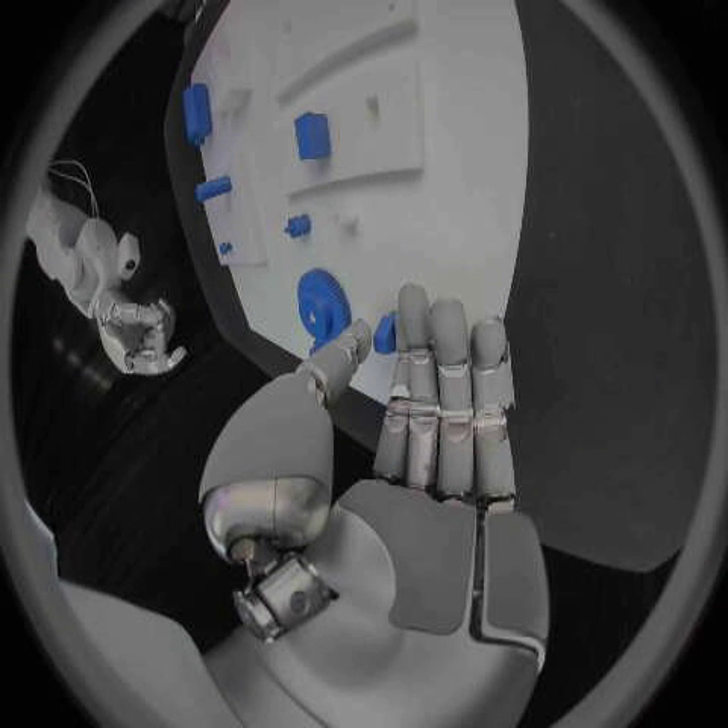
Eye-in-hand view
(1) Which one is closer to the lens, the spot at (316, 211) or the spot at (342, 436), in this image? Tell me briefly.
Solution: The spot at (316, 211) is closer.
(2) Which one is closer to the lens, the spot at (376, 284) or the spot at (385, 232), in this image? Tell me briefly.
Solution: The spot at (385, 232) is closer.
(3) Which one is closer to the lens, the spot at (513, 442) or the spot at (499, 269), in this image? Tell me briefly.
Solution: The spot at (499, 269) is closer.
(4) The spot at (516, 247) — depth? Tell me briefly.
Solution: Estimated at 3.3 in.
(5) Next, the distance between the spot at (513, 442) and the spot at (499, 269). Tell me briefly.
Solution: The distance is about 4.7 in.
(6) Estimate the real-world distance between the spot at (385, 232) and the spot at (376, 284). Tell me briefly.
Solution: That's roughly 1.3 in.
